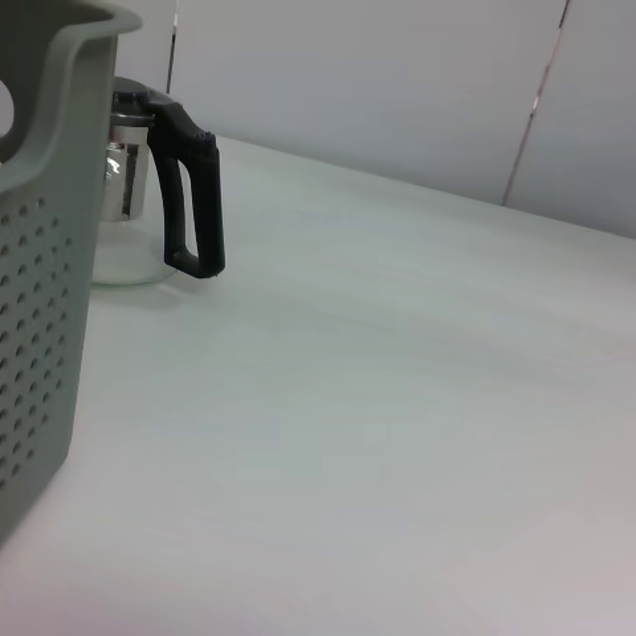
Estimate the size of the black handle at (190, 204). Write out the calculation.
True span ≈ 10.9 cm
Edge pixels: (177, 103), (201, 279)
Span in the image = √((201 − 177)² + (279 − 103)²) = 178 px
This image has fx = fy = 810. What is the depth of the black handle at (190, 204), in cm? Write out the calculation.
Depth = focal length × true span / span in the image = 810 × 10.9 / 178 = 49.6 cm
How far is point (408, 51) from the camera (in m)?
0.824
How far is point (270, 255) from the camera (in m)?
0.619
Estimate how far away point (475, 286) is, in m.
0.627
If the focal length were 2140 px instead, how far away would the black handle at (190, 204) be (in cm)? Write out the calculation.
Depth = focal length × true span / span in the image = 2140 × 10.9 / 178 = 131.0 cm
